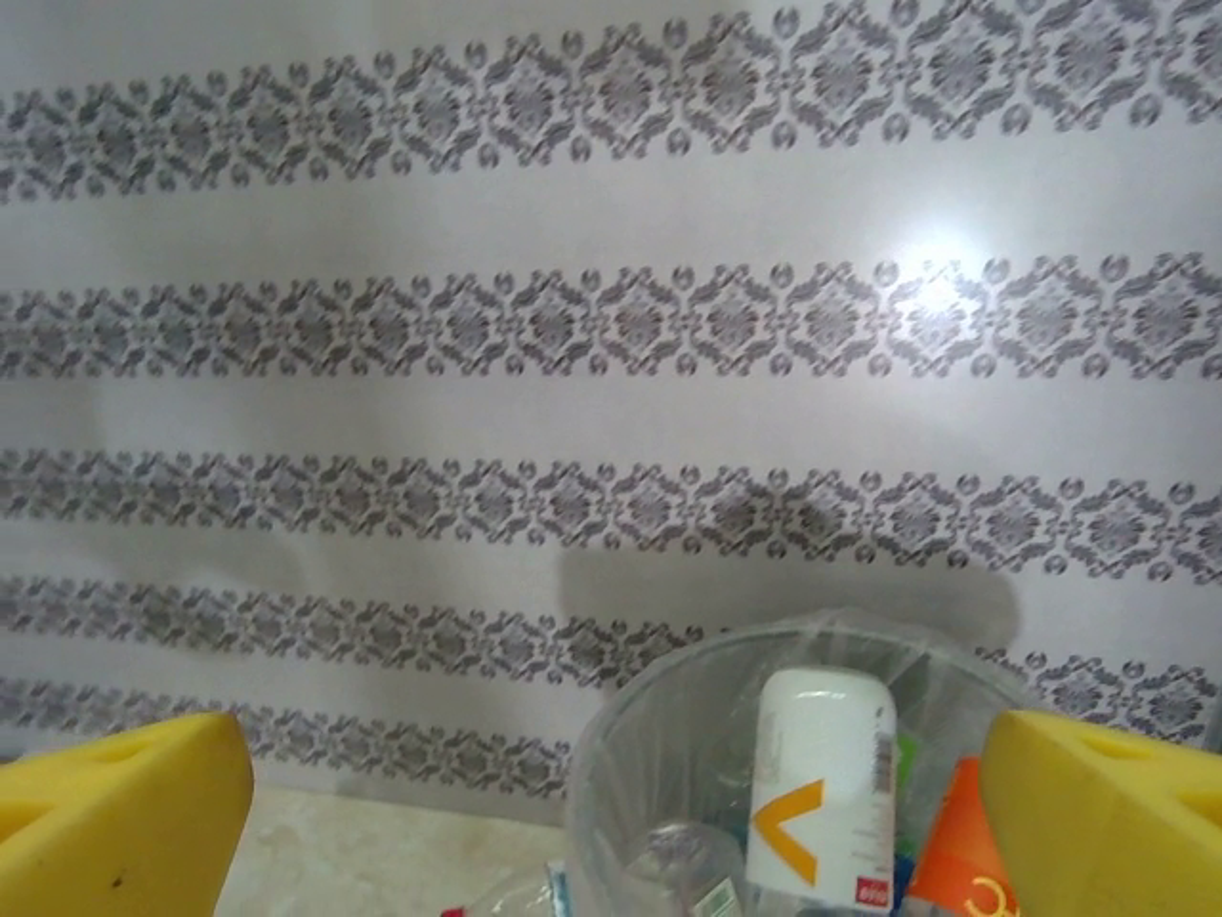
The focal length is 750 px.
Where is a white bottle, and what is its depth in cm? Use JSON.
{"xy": [821, 774], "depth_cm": 34.3}
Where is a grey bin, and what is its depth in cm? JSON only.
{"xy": [631, 755], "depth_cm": 43.4}
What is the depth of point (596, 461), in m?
0.534
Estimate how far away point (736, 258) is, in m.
0.455
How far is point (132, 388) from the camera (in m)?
0.597
